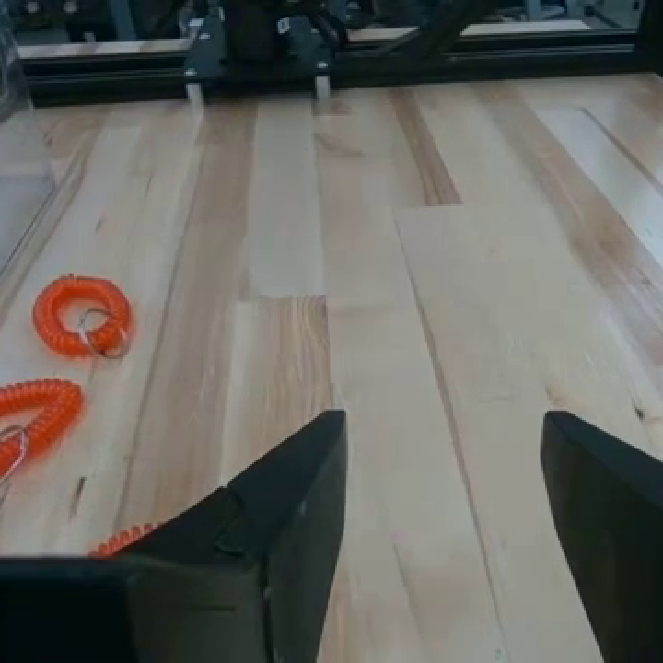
Prompt: Give me the width of the red spring keychain at column 102, row 341, please. Round it.
Response: 5 cm.

Prompt: From this vantage point, how far off is the red spring keychain at column 102, row 341? Round it.
Response: 27 cm.

